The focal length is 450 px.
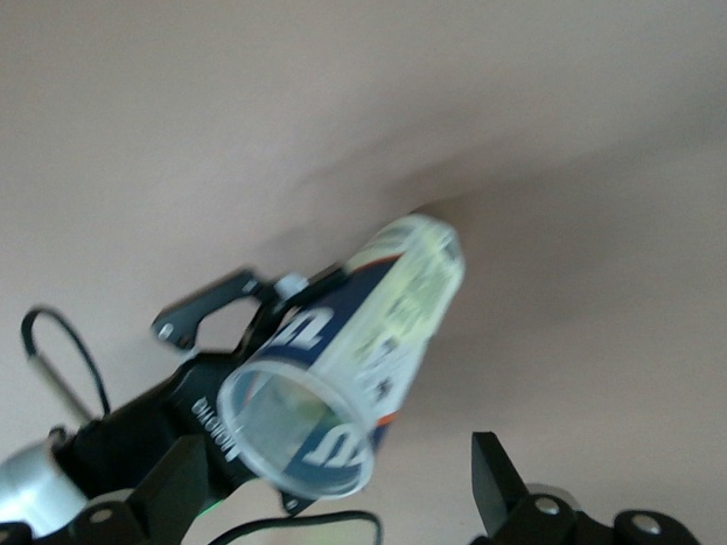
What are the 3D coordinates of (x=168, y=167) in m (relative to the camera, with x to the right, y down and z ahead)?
(-0.171, -0.092, 0.398)

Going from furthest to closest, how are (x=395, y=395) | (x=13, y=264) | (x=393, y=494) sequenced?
(x=13, y=264), (x=393, y=494), (x=395, y=395)

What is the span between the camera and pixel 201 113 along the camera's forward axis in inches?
14.30

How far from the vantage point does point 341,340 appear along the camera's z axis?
19.5 centimetres

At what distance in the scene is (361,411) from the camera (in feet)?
0.584

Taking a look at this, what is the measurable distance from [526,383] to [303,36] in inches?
12.56

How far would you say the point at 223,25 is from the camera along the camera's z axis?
12.79 inches

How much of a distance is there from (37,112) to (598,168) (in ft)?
1.568

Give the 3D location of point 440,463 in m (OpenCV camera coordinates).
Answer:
(0.078, 0.195, 0.455)

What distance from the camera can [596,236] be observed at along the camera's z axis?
30.5cm

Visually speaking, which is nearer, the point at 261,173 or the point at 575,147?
the point at 575,147

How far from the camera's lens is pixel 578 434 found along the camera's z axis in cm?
38.4

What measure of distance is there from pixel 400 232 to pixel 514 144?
0.095 m

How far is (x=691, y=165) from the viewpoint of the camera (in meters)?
0.268

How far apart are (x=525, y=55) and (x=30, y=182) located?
48.2 centimetres

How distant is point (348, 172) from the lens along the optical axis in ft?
1.129

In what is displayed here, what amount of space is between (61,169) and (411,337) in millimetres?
407

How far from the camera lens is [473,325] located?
1.211ft

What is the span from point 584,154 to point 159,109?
32.7 centimetres

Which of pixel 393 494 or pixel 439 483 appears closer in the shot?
pixel 439 483

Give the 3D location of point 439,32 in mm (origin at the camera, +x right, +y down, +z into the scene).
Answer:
(47, -150, 281)

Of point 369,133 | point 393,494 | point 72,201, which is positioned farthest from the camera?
point 393,494

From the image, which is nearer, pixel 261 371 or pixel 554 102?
pixel 261 371
